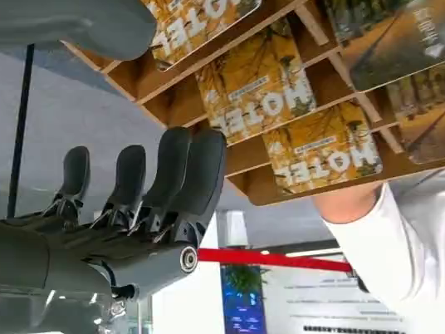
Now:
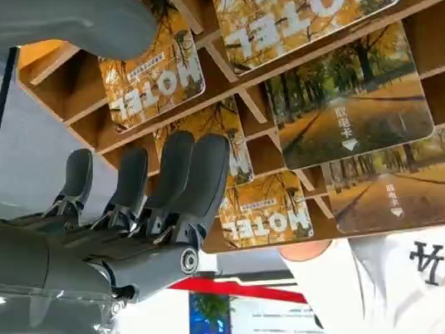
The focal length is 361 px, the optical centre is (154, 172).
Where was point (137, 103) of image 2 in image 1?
[182, 34]
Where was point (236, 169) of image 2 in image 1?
[294, 101]
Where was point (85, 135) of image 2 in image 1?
[124, 83]
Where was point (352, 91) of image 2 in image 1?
out of view
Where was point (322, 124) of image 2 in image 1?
[398, 32]
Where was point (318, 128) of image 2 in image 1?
[392, 38]
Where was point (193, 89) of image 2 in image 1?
[246, 5]
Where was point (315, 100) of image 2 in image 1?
[388, 6]
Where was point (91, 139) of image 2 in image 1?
[130, 87]
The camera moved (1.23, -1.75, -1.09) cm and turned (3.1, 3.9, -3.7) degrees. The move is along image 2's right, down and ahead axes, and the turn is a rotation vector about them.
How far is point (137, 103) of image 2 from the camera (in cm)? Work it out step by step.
Same point in image 1: (182, 34)
Lens distortion: small
Corrected for the turn = (182, 34) rotated by (-3.1, -3.9, 3.7) degrees = (165, 58)
Shift in y = 58 - 103 = -45 px
Pixels from centre = 58 - 172 = -114 px
Depth = (focal length * move down - pixels from centre * move ahead) / shift = (361 * (-1.75) - (-114) * (-1.09)) / (-45) = (-631.75 - 124.26) / (-45) = -756.01 / (-45) = 16.8 cm
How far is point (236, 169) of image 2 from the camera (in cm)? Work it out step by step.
Same point in image 1: (294, 101)
Lens distortion: small
Corrected for the turn = (294, 101) rotated by (-3.1, -3.9, 3.7) degrees = (269, 131)
Shift in y = 131 - 169 = -38 px
Pixels from centre = 131 - 172 = -41 px
Depth = (focal length * move down - pixels from centre * move ahead) / shift = (361 * (-1.75) - (-41) * (-1.09)) / (-38) = (-631.75 - 44.69) / (-38) = -676.44 / (-38) = 17.8 cm
